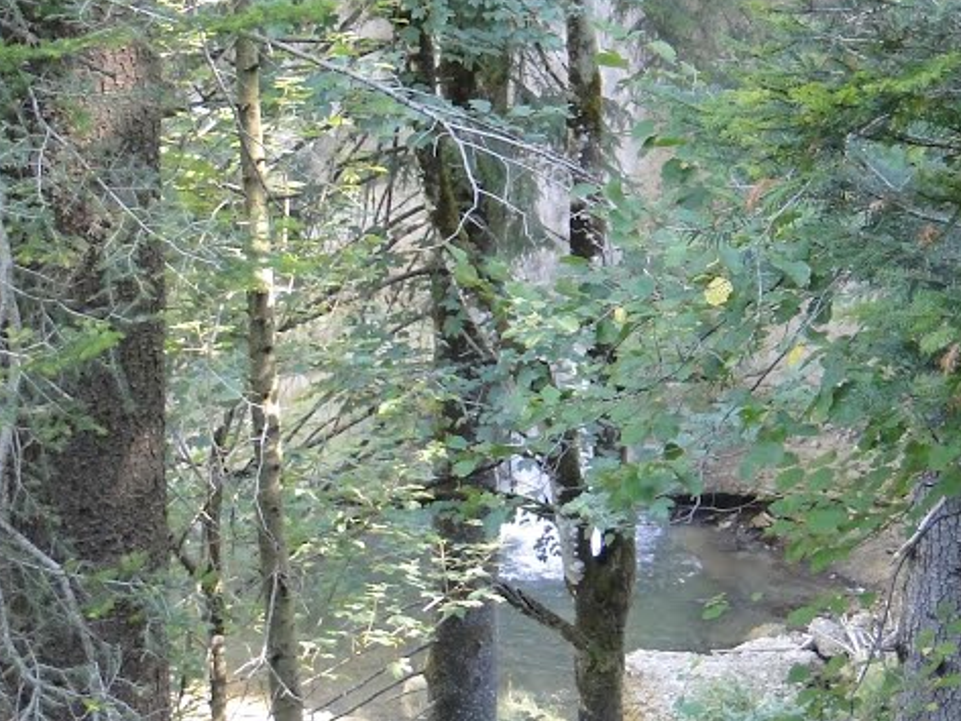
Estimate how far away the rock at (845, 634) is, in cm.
489.1
